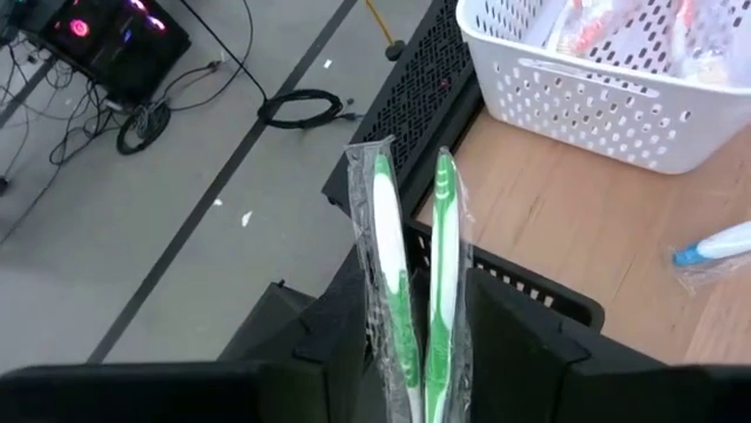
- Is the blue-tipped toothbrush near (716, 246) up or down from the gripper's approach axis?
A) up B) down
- B
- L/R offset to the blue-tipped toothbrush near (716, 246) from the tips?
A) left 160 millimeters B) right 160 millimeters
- B
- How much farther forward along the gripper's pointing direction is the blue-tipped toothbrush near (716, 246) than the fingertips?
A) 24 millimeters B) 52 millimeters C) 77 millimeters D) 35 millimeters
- C
